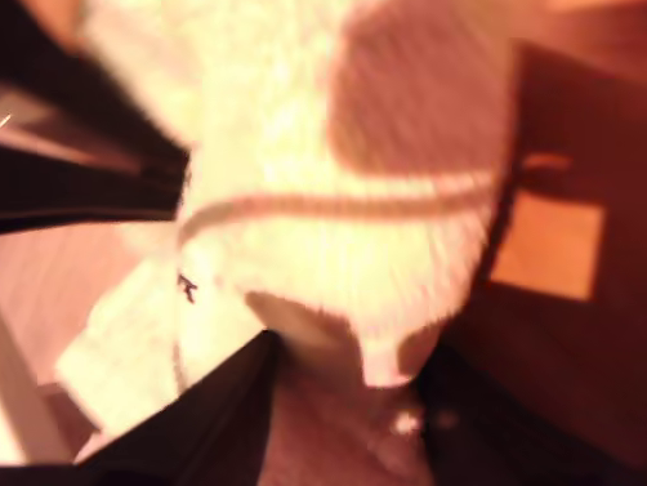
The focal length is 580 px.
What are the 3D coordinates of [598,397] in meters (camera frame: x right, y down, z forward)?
(0.053, 0.030, 0.115)

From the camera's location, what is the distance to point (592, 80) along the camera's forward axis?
11.2 centimetres

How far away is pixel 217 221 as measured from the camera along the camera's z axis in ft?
0.390

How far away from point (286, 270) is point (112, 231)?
0.141m

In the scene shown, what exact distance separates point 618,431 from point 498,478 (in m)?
0.043

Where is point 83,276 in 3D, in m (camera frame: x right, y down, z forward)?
(-0.100, 0.014, 0.247)

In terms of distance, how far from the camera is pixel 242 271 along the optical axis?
0.383 ft

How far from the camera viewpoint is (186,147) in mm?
150

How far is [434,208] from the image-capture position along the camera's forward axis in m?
0.105

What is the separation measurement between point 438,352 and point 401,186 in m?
0.035

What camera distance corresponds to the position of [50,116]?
0.452ft

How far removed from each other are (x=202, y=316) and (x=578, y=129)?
0.287 ft

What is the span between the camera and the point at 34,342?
279 millimetres

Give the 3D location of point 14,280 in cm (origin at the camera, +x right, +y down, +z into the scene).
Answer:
(-14.9, 1.8, 28.9)

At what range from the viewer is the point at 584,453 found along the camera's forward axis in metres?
0.083

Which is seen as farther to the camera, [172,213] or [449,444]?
[172,213]

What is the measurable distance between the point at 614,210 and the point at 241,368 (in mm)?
77

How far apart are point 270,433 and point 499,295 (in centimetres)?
5.6

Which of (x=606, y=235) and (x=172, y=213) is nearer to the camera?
(x=606, y=235)

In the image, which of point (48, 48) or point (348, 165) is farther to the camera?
point (48, 48)

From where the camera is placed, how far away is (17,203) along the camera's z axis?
130mm
